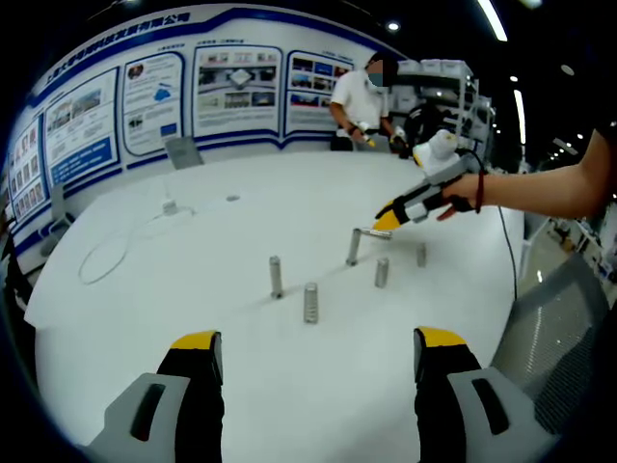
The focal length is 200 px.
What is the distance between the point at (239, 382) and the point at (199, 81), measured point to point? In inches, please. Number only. 90.3
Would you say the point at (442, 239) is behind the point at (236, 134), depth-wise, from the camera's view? no
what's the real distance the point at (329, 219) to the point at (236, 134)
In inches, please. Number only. 78.3
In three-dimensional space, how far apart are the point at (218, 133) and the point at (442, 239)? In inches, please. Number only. 85.2
